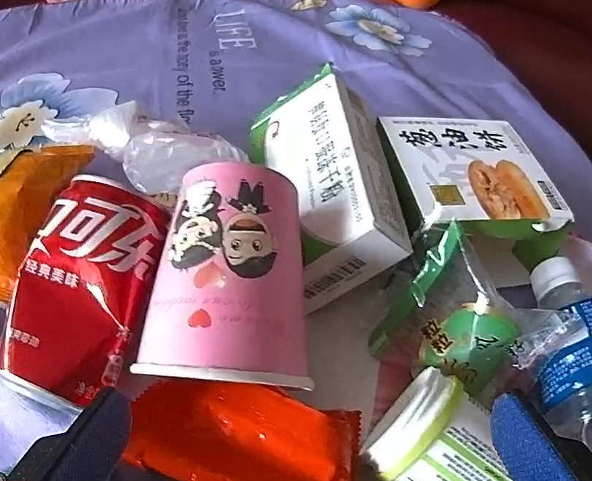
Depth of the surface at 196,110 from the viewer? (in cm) about 34.8 cm
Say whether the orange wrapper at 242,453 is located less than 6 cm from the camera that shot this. no
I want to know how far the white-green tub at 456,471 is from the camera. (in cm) about 14.9 cm
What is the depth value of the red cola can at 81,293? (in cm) about 16.5 cm
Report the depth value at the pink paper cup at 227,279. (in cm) about 15.7 cm
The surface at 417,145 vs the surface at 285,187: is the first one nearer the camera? no
